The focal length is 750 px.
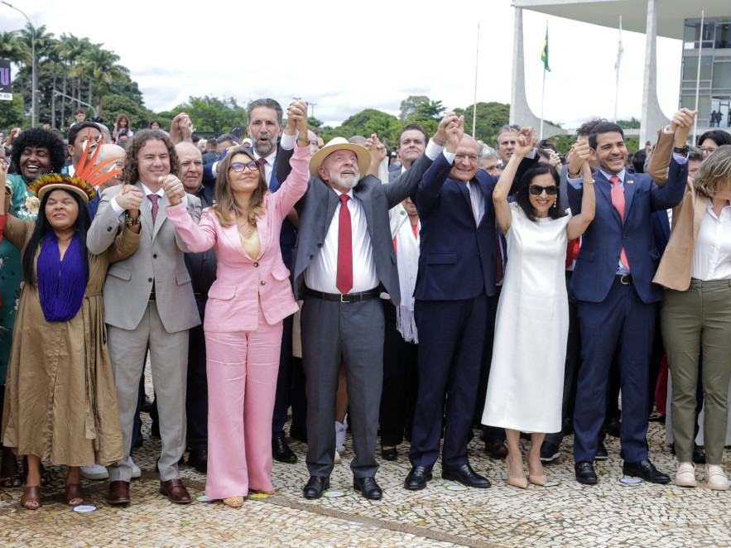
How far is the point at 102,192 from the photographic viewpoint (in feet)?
16.7

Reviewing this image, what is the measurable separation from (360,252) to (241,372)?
105 centimetres

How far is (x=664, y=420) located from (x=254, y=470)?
12.6 ft

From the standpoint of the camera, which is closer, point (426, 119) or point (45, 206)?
point (45, 206)

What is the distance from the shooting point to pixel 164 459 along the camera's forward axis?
180 inches

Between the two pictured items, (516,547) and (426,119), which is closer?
(516,547)

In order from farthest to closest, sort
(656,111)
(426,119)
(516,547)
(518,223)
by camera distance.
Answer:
(426,119), (656,111), (518,223), (516,547)

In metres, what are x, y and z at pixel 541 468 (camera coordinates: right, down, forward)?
(1.19, 1.31, 5.07)

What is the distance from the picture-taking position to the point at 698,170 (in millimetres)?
5245

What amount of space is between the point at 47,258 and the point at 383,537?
8.20 feet

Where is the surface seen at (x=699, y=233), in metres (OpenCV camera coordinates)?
(2.28, -0.27, 5.16)

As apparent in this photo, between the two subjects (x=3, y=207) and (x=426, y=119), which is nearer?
(x=3, y=207)

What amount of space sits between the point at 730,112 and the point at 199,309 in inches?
1456

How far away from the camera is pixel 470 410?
198 inches

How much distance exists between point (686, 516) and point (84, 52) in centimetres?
8036

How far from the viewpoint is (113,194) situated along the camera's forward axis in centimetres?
456

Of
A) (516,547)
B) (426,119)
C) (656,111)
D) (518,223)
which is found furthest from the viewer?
(426,119)

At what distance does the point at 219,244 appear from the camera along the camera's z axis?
4.52 metres

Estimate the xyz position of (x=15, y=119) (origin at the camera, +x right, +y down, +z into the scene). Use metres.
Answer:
(-25.11, -11.07, 53.22)

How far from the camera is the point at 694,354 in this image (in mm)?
5166

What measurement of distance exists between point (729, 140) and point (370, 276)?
3899 millimetres

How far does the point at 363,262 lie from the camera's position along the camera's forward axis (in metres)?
4.70

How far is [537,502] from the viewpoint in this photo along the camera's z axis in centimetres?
467
